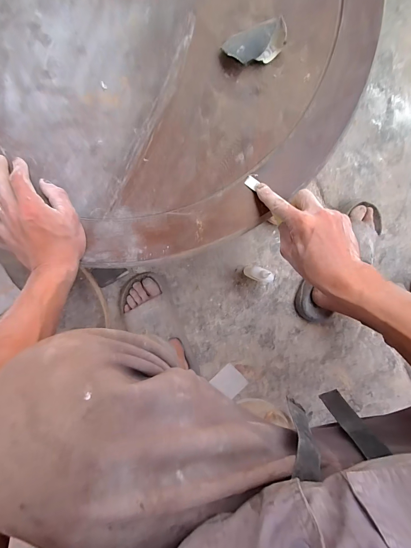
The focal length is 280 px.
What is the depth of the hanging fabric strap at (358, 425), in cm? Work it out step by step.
Edges: (323, 393), (380, 457)
Real size ≈ 11.5 cm
Size in pixels = √((380 − 323)² + (457 − 393)²) = 86 px
Distance = focal length × real size / size in pixels = 280 × 11.5 / 86 = 37.4 cm
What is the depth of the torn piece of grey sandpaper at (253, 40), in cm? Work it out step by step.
Edges: (221, 51), (285, 23)
Real size ≈ 9.2 cm
Size in pixels = √((285 − 221)² + (51 − 23)²) = 70 px
Distance = focal length × real size / size in pixels = 280 × 9.2 / 70 = 36.8 cm
